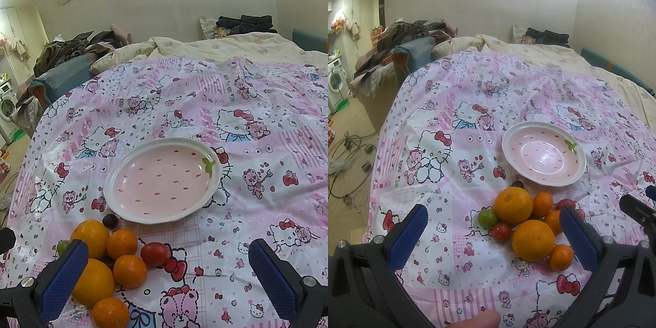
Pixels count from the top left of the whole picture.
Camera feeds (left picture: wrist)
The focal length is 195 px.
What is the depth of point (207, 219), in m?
0.270
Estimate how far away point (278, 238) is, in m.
0.223
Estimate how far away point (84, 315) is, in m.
0.188
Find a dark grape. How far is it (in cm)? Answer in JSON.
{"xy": [110, 220], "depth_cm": 29.2}
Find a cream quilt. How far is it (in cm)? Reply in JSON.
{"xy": [271, 48], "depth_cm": 82.2}
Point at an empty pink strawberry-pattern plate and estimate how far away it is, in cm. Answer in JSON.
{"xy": [162, 181], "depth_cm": 34.5}
